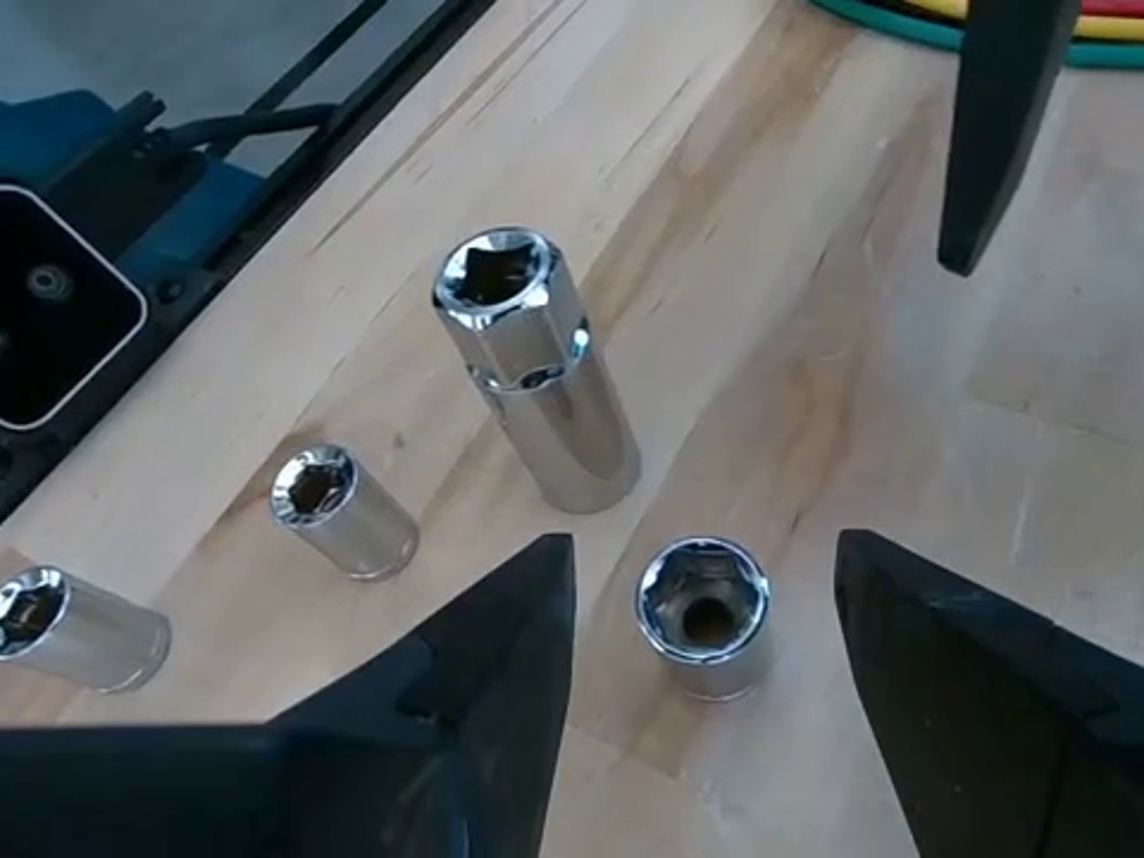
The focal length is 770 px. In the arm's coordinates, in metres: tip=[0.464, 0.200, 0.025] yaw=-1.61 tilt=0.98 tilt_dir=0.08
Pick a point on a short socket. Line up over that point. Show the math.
Short socket: at (701, 613)
Where the gripper would land: (716, 589)
Gap right in the picture: about -0.003 m
Gap up in the picture: about -0.001 m
Picture right, in the arm's axes = (cos(yaw), sin(yaw)) = (cos(-1.61), sin(-1.61)) = (-0.039, -0.999)
Picture up, in the arm's axes = (-sin(yaw), cos(yaw)) = (0.999, -0.039)
Move = gap right * picture right + gap up * picture up = -0.003 * (-0.039, -0.999) + (-0.001) * (0.999, -0.039) = (-0.001, 0.003) m
Target = tip + move = (0.464, 0.200) + (-0.001, 0.003) = (0.463, 0.203) m
Distance to move = sqrt((-0.001)^2 + 0.003^2) = 0.003 m
Lined up to begin with (within 0.02 m)? 0.003 < 0.02, so yes
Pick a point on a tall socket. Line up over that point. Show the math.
Tall socket: at (542, 358)
Where the gripper would land: (716, 589)
Gap right in the picture: about -0.022 m
Gap up in the picture: about 0.029 m
Picture right, in the arm's axes = (cos(yaw), sin(yaw)) = (cos(-1.61), sin(-1.61)) = (-0.039, -0.999)
Picture up, in the arm's axes = (-sin(yaw), cos(yaw)) = (0.999, -0.039)
Move = gap right * picture right + gap up * picture up = -0.022 * (-0.039, -0.999) + 0.029 * (0.999, -0.039) = (0.030, 0.021) m
Target = tip + move = (0.464, 0.200) + (0.030, 0.021) = (0.494, 0.221) m
Distance to move = sqrt(0.030^2 + 0.021^2) = 0.037 m
Lined up to begin with (within 0.02 m)? 0.037 >= 0.02, so no
